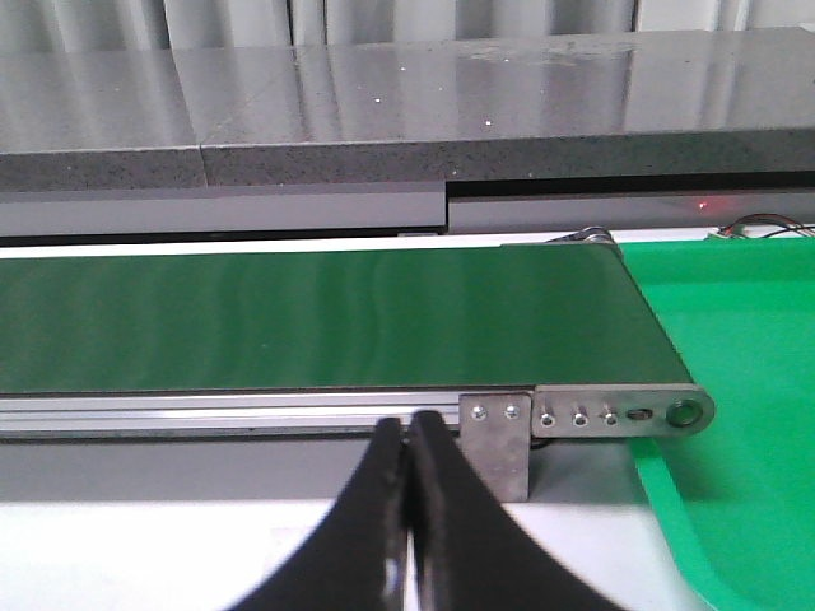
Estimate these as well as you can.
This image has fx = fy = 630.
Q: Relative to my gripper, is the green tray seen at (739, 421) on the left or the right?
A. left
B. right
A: B
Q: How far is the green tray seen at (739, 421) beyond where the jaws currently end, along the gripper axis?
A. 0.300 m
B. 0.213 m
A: B
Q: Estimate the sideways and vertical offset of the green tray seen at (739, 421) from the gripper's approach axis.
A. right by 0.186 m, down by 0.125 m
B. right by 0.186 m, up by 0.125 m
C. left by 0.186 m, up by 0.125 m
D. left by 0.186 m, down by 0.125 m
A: A
